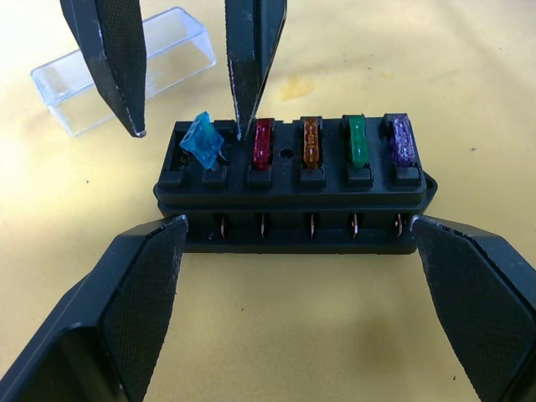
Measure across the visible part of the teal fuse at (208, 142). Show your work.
Actual size ≈ 1.7 cm
Edge pixels: (190, 126), (225, 157)
Size in pixels = √((225 - 190)² + (157 - 126)²) = 47 px
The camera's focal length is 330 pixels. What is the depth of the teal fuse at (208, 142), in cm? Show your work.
Depth = focal length · actual size / size in pixels = 330 · 1.7 / 47 = 11.9 cm
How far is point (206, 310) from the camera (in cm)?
12.2
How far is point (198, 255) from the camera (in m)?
0.136
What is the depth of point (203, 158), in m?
0.114
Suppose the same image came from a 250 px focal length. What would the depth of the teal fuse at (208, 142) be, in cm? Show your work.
Depth = focal length · actual size / size in pixels = 250 · 1.7 / 47 = 9.0 cm
